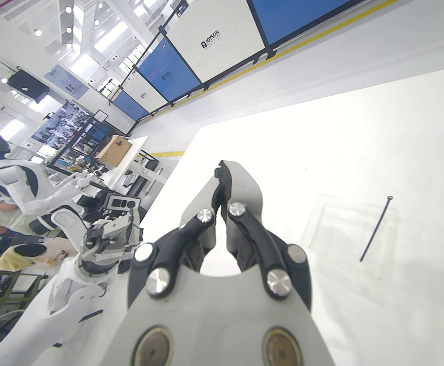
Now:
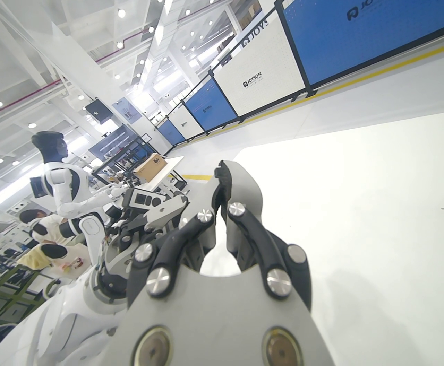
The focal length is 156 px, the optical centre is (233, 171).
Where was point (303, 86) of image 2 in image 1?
[262, 46]
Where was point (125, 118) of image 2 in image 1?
[67, 92]
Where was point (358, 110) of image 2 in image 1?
[312, 73]
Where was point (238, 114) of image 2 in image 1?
[202, 80]
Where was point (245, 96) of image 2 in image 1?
[206, 59]
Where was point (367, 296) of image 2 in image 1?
[264, 223]
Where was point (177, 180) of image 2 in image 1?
[148, 159]
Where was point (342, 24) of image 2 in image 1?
out of view
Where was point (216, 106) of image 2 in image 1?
[176, 71]
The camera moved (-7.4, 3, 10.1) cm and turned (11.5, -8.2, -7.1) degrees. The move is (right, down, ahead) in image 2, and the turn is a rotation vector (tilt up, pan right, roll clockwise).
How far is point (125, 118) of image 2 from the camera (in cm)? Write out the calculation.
In image 1: (67, 92)
Lens distortion: small
With the camera's turn undone = (67, 92) rotated by (-11.5, 8.2, 7.1) degrees = (126, 120)
Parallax in y = 120 − 118 = 2 px, too small to triangulate
Estimated depth ≈ 381.6 cm
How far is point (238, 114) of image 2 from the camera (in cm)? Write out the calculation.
In image 1: (202, 80)
Lens distortion: small
With the camera's turn undone = (202, 80) rotated by (-11.5, 8.2, 7.1) degrees = (235, 117)
Parallax in x = 235 − 238 = -3 px, too small to triangulate
Estimated depth ≈ 316.3 cm
